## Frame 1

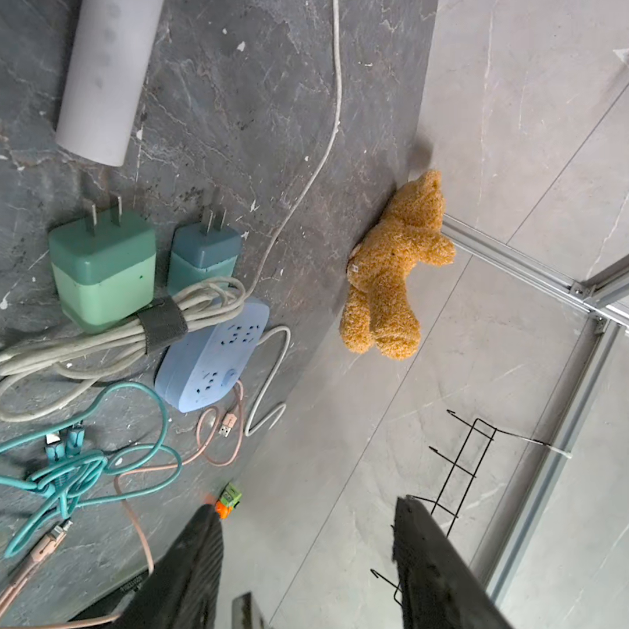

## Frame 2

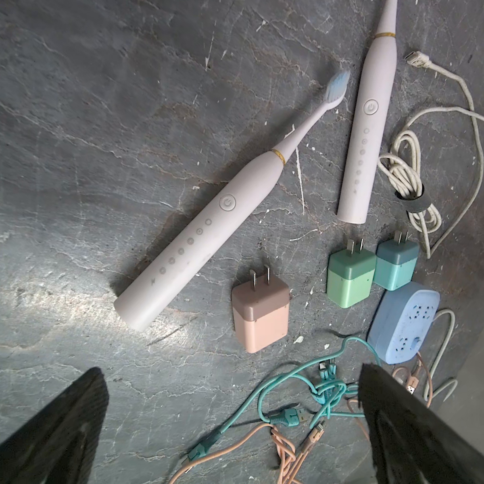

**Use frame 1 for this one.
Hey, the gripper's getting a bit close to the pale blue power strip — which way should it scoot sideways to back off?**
Right

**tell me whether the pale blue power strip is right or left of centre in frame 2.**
Right

